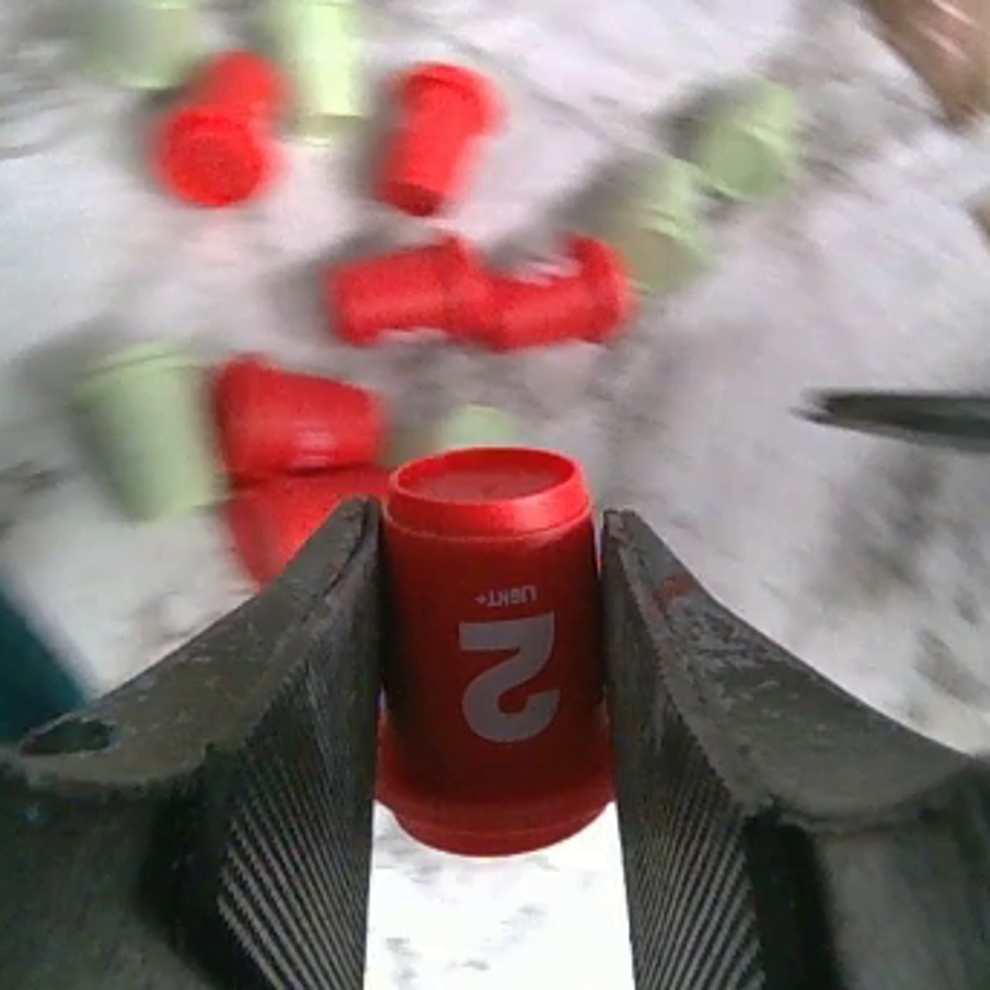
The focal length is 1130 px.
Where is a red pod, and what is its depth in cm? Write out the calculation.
Position in the image: (287, 419)
Edge pixels: (218, 422), (378, 402)
Size in pixels = √((378 - 218)² + (422 - 402)²) = 161 px
Actual size ≈ 4.4 cm
Distance = focal length · actual size / size in pixels = 1130 · 4.4 / 161 = 30.9 cm
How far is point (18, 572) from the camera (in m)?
0.29
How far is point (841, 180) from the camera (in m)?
0.45
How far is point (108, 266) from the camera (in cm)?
32.9
